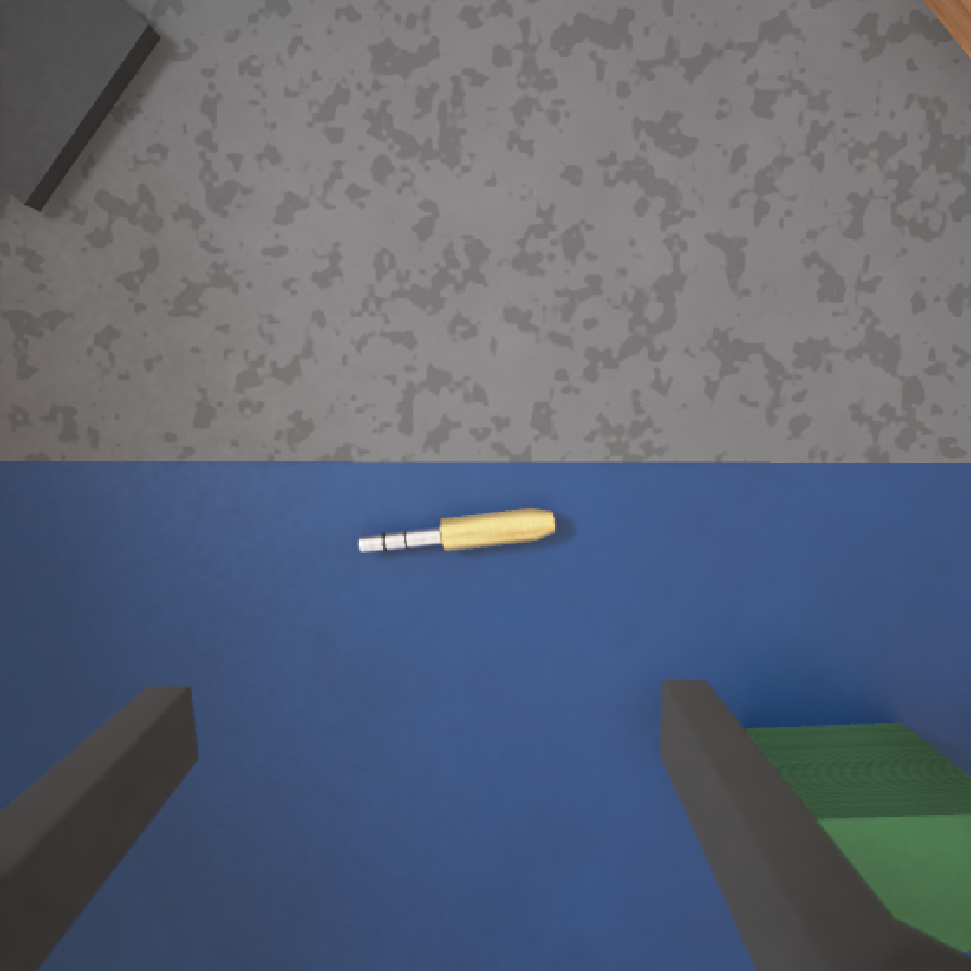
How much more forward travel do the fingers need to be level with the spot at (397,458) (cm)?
13 cm
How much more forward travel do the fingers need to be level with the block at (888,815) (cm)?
7 cm
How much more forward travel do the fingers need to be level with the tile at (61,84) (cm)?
12 cm
